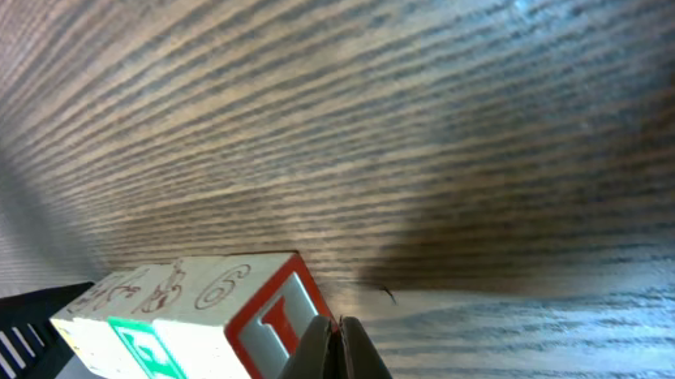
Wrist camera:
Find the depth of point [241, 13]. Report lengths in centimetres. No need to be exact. 8 cm
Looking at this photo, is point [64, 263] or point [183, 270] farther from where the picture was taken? Point [64, 263]
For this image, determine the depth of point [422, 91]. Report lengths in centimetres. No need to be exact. 7 cm
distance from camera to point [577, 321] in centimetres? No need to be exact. 8 cm
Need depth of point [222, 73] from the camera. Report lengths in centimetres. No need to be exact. 9 cm
